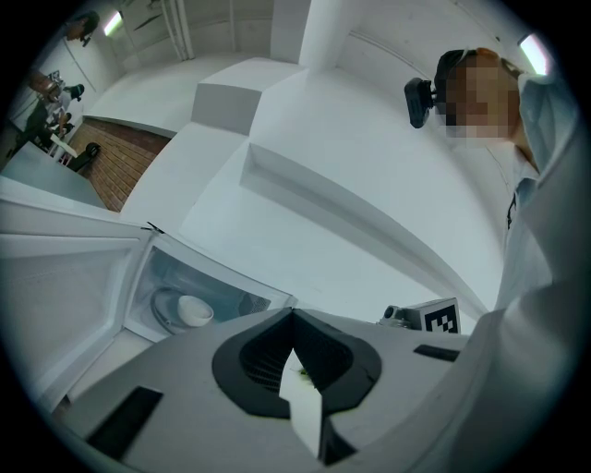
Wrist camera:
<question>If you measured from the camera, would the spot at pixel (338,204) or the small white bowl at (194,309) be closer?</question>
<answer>Going with the small white bowl at (194,309).</answer>
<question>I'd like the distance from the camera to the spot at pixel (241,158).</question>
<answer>About 0.547m from the camera.</answer>
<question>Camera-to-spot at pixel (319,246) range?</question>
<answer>Maybe 0.657m.</answer>
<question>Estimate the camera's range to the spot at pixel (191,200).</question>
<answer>0.425m, roughly.</answer>
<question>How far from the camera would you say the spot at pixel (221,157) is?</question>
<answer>Somewhere near 0.473m.</answer>
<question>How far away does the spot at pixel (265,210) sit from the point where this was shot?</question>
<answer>The spot at pixel (265,210) sits about 0.651m away.</answer>
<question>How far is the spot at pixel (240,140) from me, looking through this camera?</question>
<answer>Maybe 0.500m.</answer>
